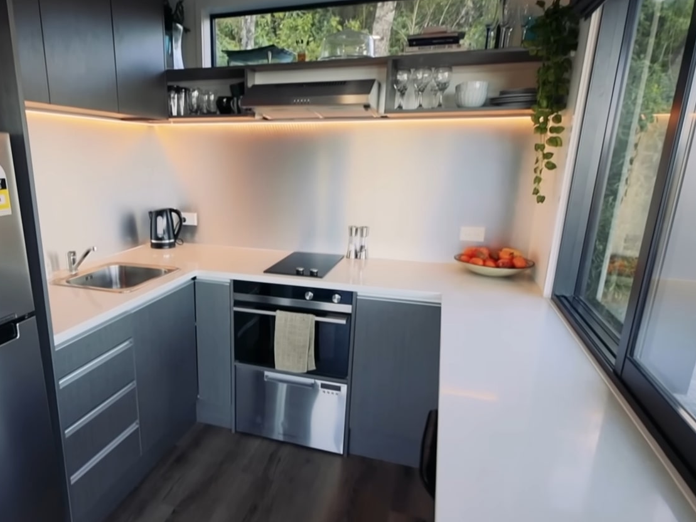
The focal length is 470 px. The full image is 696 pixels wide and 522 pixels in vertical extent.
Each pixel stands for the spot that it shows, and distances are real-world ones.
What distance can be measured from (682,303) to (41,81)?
2.22 metres

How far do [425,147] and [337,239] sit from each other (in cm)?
72

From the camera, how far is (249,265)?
8.41ft

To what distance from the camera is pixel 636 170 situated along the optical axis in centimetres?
184

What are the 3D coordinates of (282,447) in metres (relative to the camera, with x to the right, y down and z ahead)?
(-0.37, 1.02, 2.48)

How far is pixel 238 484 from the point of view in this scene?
2.13 m

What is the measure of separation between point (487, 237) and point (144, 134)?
215cm

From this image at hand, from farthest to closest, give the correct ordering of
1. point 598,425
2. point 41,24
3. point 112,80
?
1. point 112,80
2. point 41,24
3. point 598,425

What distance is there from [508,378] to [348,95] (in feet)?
4.65

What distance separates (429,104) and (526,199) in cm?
72

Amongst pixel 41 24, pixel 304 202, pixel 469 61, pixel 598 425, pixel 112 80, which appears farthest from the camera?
pixel 304 202

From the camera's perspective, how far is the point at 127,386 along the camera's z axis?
1.87 metres

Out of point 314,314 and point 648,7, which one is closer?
point 648,7

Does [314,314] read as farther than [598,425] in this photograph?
Yes

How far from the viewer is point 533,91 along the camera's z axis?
2.42m

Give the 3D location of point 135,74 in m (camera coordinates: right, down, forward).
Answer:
(-1.09, -0.94, 2.25)

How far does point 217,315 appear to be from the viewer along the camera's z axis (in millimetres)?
2414

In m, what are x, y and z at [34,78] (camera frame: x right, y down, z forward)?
(-1.20, -0.70, 1.62)

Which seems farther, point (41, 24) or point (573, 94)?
point (573, 94)

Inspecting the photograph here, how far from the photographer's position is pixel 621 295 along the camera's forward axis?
1817 mm

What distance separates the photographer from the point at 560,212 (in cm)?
224

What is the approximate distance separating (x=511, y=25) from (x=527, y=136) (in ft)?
1.78

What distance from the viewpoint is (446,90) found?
8.58 ft
